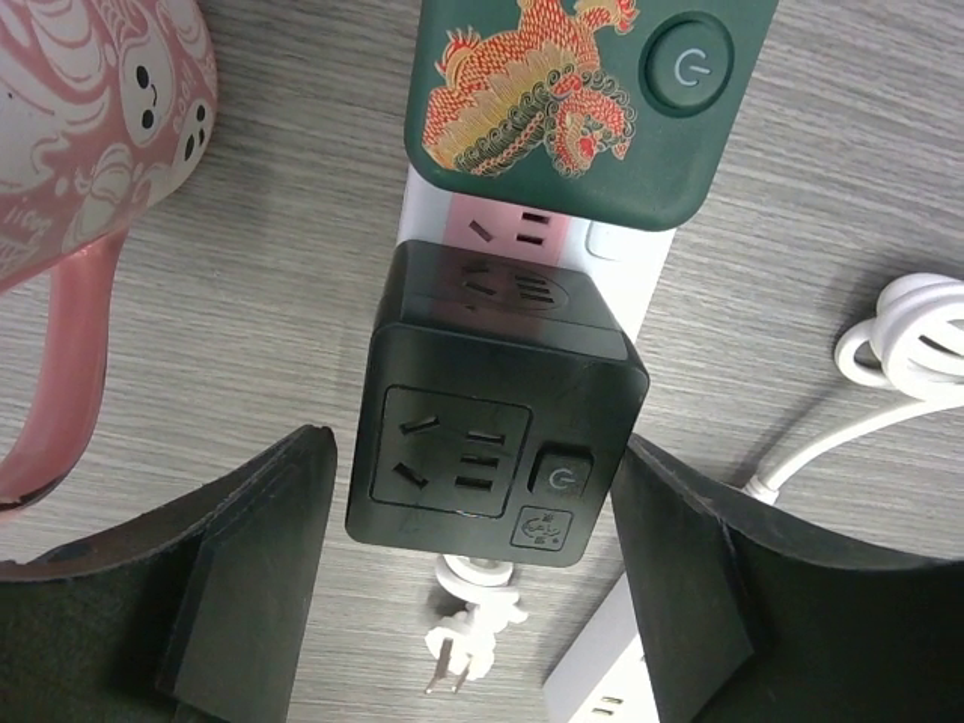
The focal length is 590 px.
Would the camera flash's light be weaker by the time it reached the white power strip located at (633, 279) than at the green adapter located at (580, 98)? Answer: Yes.
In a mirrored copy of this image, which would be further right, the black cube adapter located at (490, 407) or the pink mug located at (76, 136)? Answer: The pink mug.
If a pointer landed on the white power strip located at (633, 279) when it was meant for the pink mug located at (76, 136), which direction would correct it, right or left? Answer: Left.
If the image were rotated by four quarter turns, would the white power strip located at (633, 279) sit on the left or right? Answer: Right.
